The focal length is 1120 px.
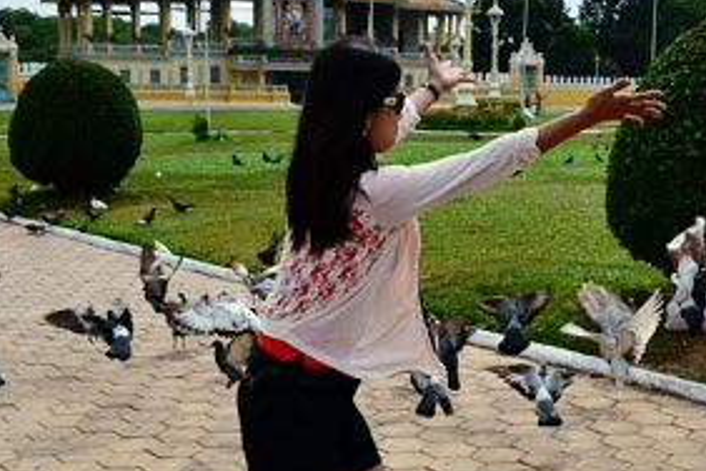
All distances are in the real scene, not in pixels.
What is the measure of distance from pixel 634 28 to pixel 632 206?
220 feet

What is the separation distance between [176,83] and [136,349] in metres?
53.2

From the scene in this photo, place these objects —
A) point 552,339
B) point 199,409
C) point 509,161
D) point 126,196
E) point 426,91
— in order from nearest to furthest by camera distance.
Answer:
point 509,161 → point 426,91 → point 199,409 → point 552,339 → point 126,196

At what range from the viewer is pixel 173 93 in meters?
55.0

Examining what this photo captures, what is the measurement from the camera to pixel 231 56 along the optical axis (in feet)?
199

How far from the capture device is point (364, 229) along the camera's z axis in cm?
295

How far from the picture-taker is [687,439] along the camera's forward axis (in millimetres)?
5633

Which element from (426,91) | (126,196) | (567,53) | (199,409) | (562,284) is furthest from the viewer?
(567,53)

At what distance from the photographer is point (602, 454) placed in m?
5.47

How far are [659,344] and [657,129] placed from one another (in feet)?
4.81

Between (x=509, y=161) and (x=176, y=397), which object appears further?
(x=176, y=397)

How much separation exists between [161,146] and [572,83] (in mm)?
35443

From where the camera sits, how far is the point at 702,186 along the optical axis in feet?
23.3

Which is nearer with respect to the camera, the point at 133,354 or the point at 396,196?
the point at 396,196

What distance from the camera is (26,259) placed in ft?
40.5

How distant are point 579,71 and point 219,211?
59608mm

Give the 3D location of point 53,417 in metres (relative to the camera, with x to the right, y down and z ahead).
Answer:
(-1.65, 1.02, 6.43)

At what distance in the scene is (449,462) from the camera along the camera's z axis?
543cm

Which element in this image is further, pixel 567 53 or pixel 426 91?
pixel 567 53

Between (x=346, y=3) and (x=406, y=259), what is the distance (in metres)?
64.8

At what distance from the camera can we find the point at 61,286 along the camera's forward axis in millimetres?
10640

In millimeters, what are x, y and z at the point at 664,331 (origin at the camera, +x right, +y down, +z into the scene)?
(2193, 672, 7660)

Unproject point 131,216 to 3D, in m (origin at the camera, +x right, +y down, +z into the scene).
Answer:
(-2.91, -0.23, 15.48)
